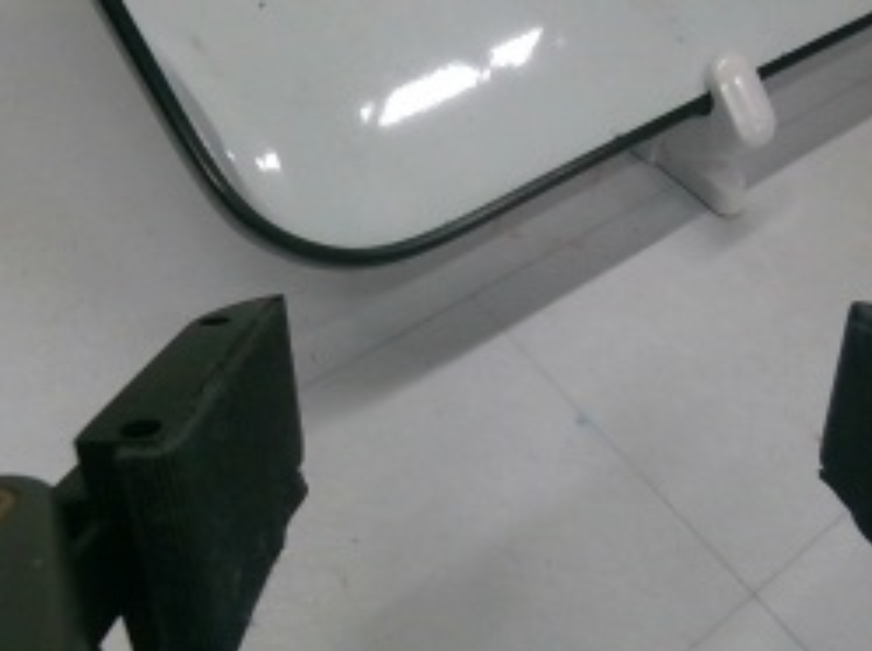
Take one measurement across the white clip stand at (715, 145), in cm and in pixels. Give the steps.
True size ≈ 3.0 cm
Edges: (686, 186), (761, 84)
Apparent size = √((761 - 686)² + (186 - 84)²) = 127 px
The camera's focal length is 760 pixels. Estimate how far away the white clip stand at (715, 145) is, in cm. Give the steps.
Depth = focal length · true size / apparent size = 760 · 3.0 / 127 = 18.0 cm
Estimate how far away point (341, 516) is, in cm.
15.0
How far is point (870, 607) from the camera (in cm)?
14.6
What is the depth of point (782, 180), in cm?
21.0
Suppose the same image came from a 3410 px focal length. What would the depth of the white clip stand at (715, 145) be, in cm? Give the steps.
Depth = focal length · true size / apparent size = 3410 · 3.0 / 127 = 80.6 cm
